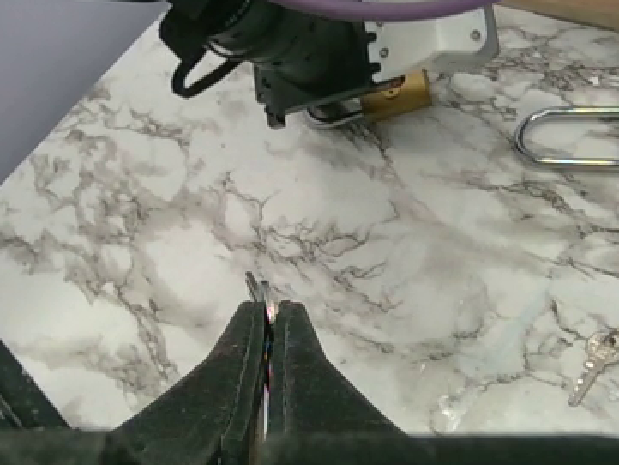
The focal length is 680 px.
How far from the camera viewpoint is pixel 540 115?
0.445 m

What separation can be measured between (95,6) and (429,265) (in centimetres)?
49.8

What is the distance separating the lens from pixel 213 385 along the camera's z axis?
0.097 meters

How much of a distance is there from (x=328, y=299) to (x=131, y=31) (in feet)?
1.528

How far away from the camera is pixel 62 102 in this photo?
0.733 m

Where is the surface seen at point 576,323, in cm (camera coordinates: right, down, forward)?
(14.6, 4.9, 36.7)

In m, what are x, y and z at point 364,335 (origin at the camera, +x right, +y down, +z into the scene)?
(0.034, 0.063, 0.416)

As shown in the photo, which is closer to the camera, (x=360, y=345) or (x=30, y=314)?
(x=360, y=345)

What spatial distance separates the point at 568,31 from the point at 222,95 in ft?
0.955

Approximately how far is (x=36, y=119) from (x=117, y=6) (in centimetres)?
15.2

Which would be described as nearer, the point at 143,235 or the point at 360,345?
the point at 360,345

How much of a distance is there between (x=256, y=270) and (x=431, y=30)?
0.665 ft

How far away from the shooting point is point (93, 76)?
746 millimetres

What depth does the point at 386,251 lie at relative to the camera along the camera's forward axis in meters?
0.443

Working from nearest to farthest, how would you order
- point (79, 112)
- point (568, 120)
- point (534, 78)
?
point (568, 120) < point (534, 78) < point (79, 112)

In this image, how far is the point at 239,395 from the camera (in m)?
0.093

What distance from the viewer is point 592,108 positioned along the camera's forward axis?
1.409ft

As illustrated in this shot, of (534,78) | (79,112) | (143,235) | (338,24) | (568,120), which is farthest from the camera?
(79,112)

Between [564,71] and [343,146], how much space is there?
0.535 feet

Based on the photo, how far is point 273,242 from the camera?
1.593 ft

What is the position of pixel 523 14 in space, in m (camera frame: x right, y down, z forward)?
(0.161, -0.164, 0.505)

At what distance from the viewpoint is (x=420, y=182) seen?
1.512 ft

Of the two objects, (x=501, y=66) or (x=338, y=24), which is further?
(x=501, y=66)
